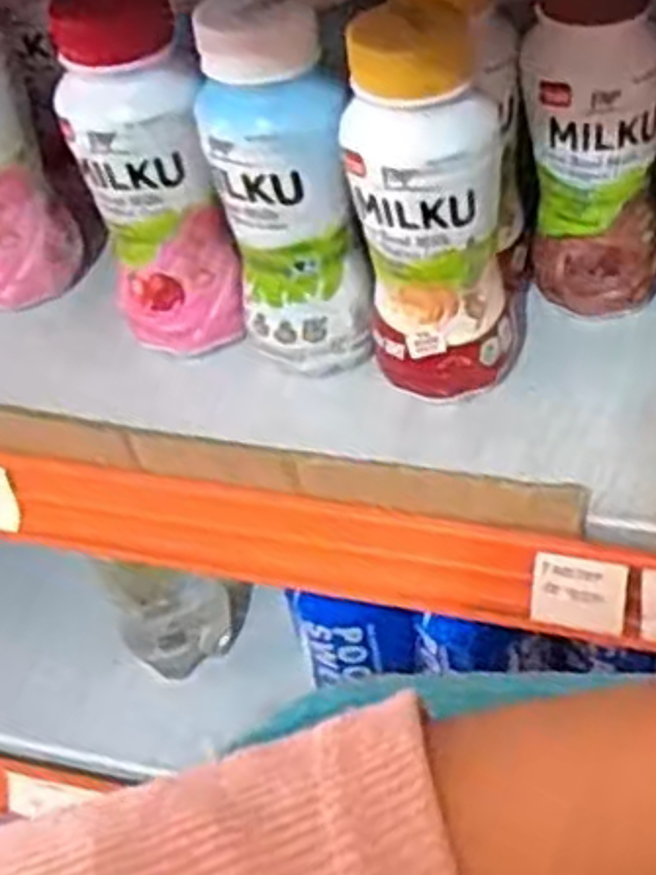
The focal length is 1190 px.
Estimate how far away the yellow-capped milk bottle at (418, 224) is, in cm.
41.1
